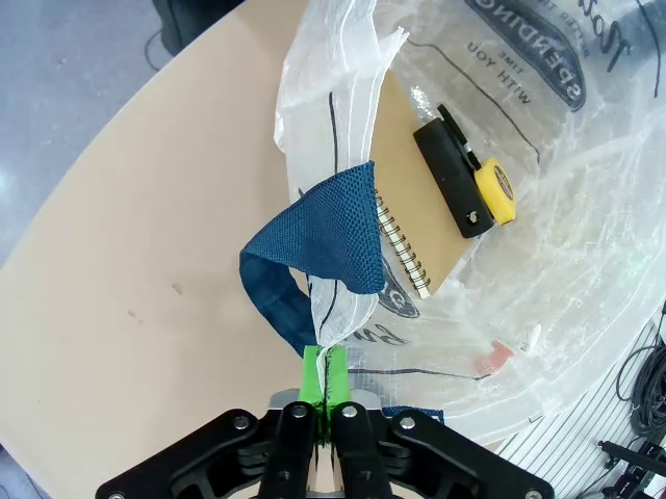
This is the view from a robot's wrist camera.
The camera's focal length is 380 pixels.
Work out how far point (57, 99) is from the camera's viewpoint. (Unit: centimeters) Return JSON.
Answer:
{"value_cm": 115.7}
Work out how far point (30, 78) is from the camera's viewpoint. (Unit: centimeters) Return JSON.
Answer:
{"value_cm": 113.7}
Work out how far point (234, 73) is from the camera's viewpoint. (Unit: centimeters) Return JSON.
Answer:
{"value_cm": 36.3}
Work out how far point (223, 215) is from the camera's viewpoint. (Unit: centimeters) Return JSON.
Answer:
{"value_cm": 36.2}
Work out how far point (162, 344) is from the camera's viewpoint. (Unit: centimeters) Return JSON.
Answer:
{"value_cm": 35.4}
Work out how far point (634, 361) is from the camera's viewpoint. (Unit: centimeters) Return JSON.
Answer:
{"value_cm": 60.4}
